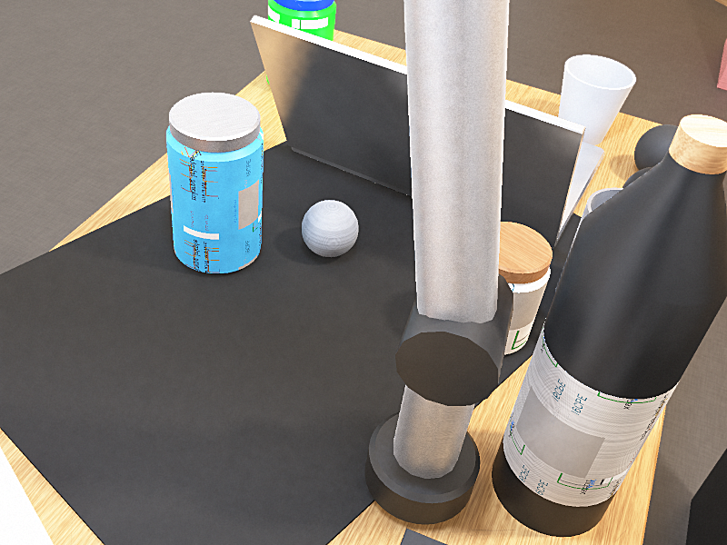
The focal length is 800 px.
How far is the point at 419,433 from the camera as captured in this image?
0.522 metres

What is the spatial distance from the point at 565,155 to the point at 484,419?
0.229 meters

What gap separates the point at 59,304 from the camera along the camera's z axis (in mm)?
683

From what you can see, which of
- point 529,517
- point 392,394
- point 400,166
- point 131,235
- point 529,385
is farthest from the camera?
point 400,166

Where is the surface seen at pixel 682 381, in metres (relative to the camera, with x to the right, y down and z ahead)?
(0.661, 0.225, 1.654)

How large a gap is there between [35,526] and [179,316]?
45.4 centimetres

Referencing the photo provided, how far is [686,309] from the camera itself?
0.419 meters

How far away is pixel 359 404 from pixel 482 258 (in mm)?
249

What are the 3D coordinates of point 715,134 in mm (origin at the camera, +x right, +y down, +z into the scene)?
(174, -68, 394)

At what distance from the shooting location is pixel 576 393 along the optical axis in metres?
0.479

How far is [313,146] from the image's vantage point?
0.865 meters

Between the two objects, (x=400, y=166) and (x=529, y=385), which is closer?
(x=529, y=385)

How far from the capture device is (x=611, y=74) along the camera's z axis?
97.5cm

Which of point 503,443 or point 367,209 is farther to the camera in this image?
point 367,209

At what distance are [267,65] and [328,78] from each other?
71mm

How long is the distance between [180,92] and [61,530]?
6.326ft

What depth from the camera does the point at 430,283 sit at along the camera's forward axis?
44.1cm

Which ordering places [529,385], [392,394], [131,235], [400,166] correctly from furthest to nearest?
1. [400,166]
2. [131,235]
3. [392,394]
4. [529,385]

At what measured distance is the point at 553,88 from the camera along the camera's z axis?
2.563 metres

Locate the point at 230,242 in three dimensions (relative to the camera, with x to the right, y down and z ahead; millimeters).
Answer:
(-118, -26, 704)

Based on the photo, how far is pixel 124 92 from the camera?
7.452 ft

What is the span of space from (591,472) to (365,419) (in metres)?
0.183
